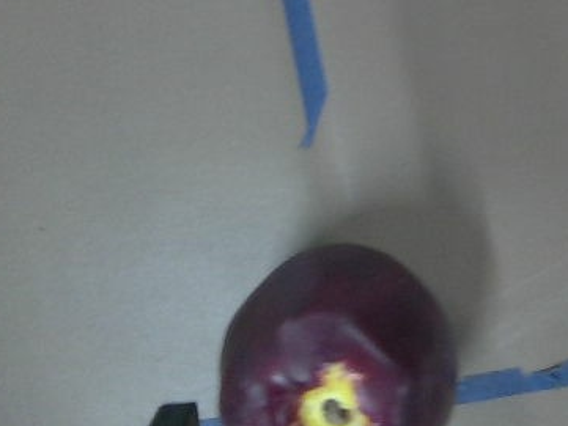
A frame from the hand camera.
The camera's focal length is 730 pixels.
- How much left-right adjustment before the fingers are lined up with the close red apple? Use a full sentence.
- Measured left/right from the fingertips, the close red apple sits 0.019 m left.
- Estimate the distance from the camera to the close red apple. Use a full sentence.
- Measured from the camera, the close red apple is 0.203 m away.
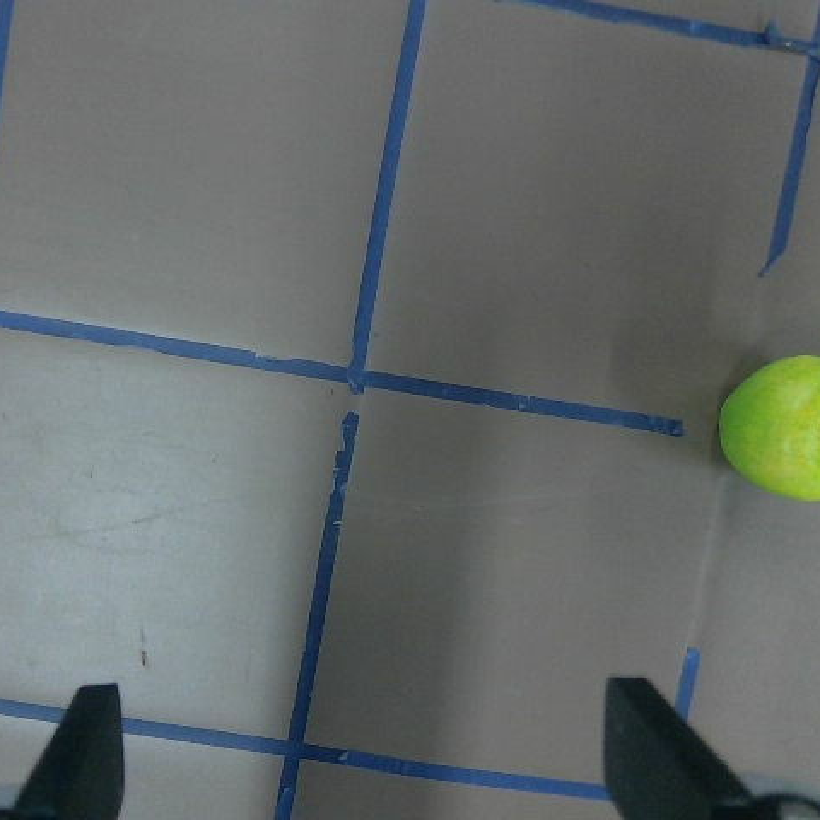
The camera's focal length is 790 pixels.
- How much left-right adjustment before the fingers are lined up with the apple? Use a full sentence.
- Measured left/right from the fingertips, the apple sits 0.250 m right.
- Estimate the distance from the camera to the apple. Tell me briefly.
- Measured from the camera, the apple is 0.433 m away.
